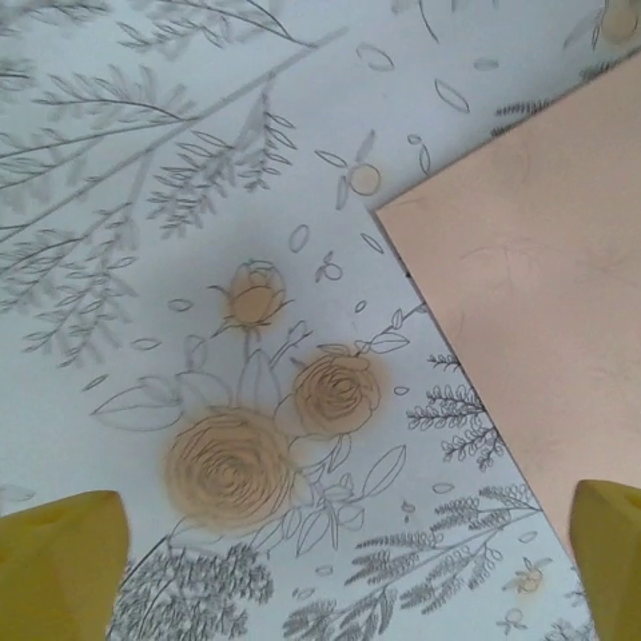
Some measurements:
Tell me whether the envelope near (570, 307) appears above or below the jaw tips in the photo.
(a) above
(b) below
(a) above
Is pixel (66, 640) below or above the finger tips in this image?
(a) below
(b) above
(a) below
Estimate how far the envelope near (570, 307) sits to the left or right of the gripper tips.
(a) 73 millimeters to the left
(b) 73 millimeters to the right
(b) 73 millimeters to the right
